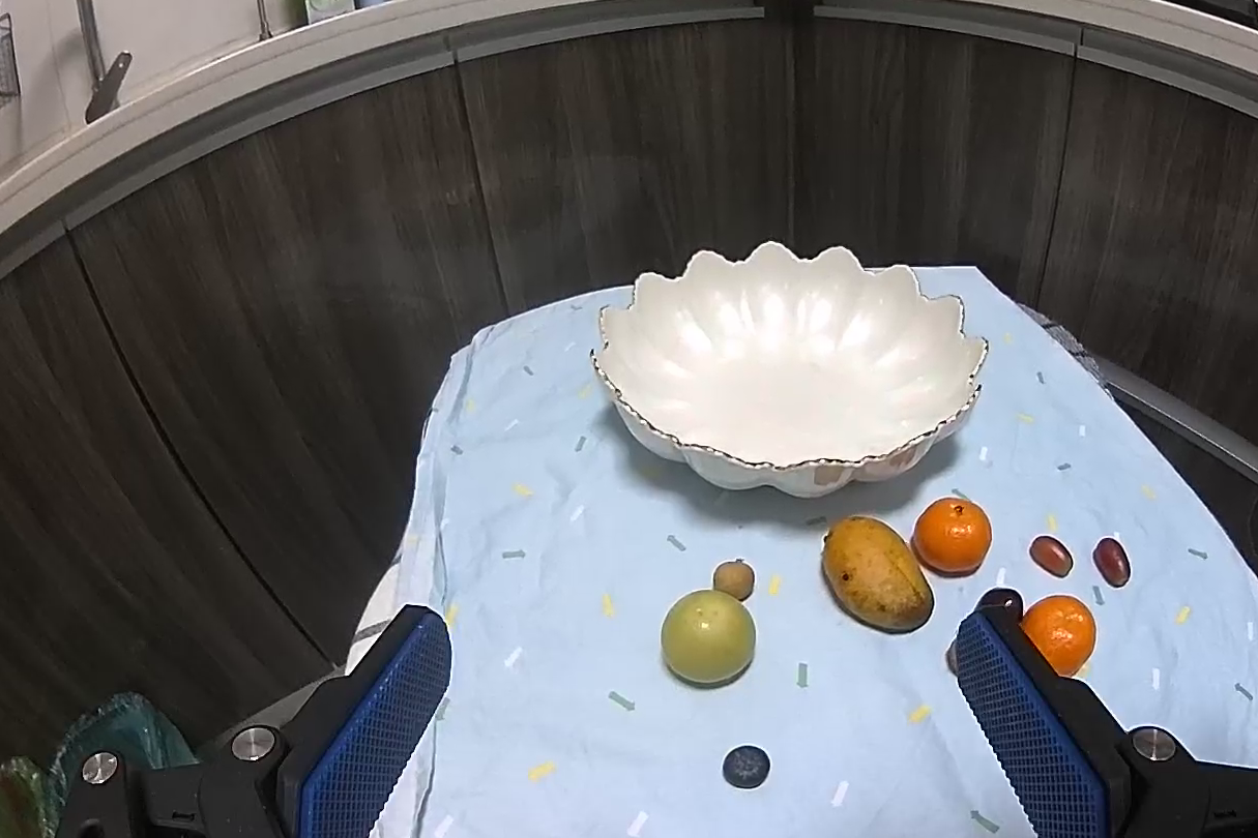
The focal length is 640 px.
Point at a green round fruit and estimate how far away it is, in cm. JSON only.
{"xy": [707, 636], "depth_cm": 29.3}
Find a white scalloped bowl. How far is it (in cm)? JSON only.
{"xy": [782, 370], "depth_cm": 51.0}
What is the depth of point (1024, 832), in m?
0.224
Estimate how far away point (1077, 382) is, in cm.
47.3
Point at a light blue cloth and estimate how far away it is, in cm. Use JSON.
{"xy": [552, 539], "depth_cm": 39.0}
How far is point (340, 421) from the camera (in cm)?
58.6
